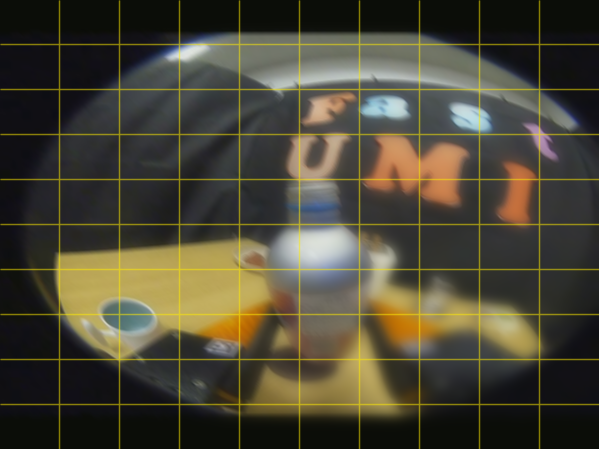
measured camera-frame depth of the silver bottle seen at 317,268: 0.092 meters
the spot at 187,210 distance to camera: 0.941 meters
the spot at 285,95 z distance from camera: 1.099 meters
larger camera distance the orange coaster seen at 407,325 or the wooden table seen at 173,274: the wooden table
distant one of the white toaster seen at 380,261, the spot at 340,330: the white toaster seen at 380,261
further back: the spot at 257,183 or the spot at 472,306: the spot at 257,183
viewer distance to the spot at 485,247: 0.558 meters
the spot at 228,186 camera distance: 1.087 meters
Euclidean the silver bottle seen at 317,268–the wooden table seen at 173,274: 0.523 meters
